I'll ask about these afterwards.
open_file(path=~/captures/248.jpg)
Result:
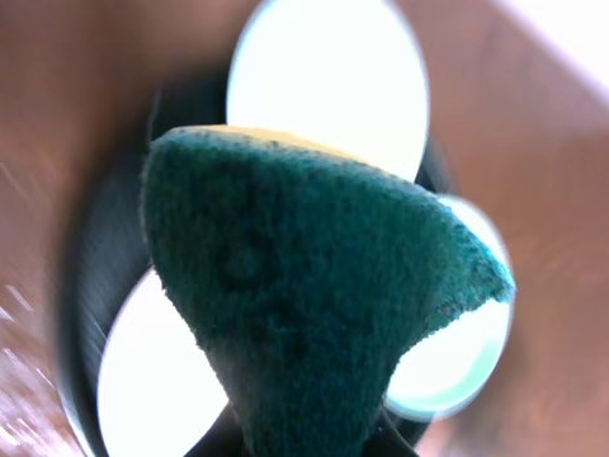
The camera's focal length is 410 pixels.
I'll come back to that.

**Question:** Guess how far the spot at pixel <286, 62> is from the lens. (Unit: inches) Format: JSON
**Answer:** {"value_in": 11.0}

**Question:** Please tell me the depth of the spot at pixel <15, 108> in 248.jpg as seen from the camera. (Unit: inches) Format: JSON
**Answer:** {"value_in": 8.4}

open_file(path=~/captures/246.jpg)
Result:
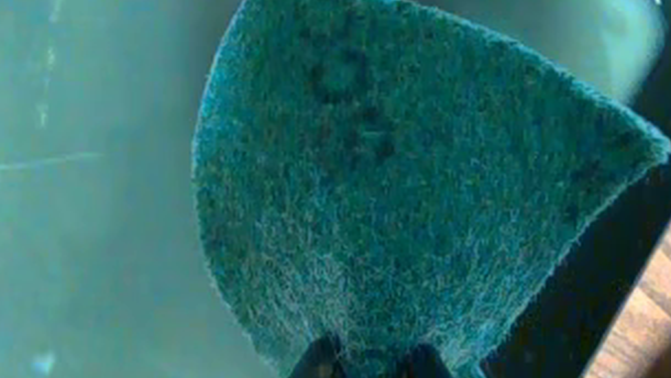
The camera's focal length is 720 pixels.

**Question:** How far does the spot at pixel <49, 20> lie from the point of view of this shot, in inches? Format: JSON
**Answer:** {"value_in": 7.3}

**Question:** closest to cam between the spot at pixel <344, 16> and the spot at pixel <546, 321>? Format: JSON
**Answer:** {"value": "spot at pixel <344, 16>"}

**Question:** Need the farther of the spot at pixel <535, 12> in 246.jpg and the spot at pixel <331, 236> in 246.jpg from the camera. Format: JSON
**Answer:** {"value": "spot at pixel <535, 12> in 246.jpg"}

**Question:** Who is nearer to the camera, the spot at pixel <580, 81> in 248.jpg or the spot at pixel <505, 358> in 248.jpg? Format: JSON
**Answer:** {"value": "spot at pixel <505, 358> in 248.jpg"}

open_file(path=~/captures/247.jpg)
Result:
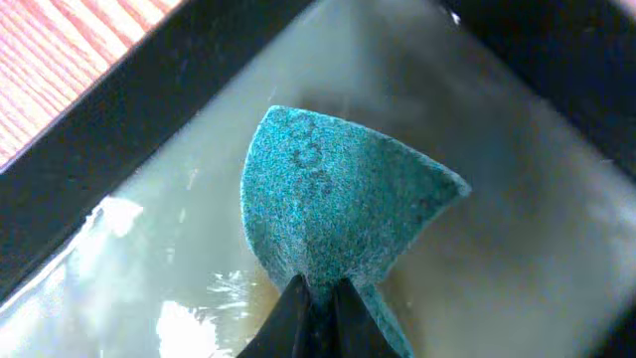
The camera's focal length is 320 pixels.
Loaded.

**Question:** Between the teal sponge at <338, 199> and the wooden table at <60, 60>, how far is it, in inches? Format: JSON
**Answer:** {"value_in": 4.6}

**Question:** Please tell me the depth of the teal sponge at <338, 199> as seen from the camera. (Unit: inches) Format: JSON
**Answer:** {"value_in": 3.7}

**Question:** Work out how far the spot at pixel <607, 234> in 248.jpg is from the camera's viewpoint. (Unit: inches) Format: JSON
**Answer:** {"value_in": 26.4}

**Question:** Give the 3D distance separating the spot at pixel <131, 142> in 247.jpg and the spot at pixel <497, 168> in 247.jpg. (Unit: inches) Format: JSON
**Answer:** {"value_in": 5.2}

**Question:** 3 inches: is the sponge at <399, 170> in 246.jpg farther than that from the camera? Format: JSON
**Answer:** {"value": true}

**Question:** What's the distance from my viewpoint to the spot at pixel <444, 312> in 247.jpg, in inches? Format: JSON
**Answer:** {"value_in": 4.7}

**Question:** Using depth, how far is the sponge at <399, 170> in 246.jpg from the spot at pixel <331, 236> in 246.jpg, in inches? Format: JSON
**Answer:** {"value_in": 0.5}

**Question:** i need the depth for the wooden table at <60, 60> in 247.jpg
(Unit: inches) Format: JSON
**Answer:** {"value_in": 4.7}

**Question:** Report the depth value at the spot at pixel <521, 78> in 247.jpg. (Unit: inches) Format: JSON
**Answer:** {"value_in": 5.0}

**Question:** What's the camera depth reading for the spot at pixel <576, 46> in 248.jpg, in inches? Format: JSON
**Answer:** {"value_in": 23.4}

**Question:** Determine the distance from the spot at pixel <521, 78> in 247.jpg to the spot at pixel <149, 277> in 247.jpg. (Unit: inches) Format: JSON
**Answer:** {"value_in": 6.3}

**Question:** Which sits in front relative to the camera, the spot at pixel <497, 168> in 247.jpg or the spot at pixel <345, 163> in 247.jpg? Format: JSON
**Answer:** {"value": "spot at pixel <345, 163> in 247.jpg"}

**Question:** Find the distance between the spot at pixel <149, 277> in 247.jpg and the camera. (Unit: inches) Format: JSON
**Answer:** {"value_in": 4.5}

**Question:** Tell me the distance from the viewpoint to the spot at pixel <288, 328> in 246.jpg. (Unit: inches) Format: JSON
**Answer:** {"value_in": 3.9}

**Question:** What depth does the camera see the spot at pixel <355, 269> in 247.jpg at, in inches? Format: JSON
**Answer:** {"value_in": 3.6}

